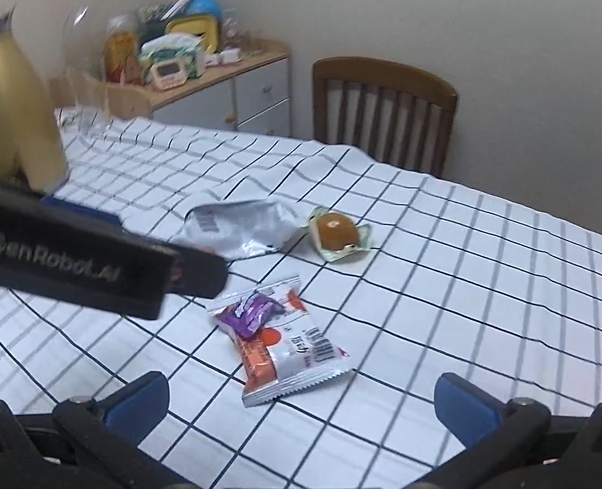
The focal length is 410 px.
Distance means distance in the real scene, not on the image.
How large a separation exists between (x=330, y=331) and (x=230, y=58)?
0.929 meters

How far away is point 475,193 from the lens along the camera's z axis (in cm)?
49.4

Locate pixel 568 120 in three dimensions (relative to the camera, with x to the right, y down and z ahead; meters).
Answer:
(0.715, -0.352, 0.904)

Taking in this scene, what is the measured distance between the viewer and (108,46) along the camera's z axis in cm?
72.2

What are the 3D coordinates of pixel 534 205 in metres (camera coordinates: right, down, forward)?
(0.688, -0.127, 1.075)

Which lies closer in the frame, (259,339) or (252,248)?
(259,339)

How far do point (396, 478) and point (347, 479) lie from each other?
0.030 m

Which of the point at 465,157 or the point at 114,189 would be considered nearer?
the point at 114,189

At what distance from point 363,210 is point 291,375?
0.244 metres

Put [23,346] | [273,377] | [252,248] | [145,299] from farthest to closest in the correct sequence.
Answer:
1. [252,248]
2. [23,346]
3. [273,377]
4. [145,299]

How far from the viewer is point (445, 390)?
0.117 m

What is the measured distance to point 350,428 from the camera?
24.4 centimetres

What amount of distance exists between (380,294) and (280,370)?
0.127 m

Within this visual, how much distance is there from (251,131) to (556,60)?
0.849 m

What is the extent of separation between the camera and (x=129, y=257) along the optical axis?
10.0 centimetres

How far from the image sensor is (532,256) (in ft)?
1.282

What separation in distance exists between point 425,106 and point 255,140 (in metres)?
0.595

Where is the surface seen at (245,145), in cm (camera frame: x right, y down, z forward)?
(-8.3, -15.0, 60.4)

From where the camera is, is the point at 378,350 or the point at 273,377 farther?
the point at 378,350

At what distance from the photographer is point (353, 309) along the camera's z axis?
33.2 cm

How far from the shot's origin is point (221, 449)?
0.759 ft

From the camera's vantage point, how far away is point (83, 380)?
269 millimetres

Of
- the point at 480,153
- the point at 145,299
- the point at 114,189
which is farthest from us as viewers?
the point at 480,153
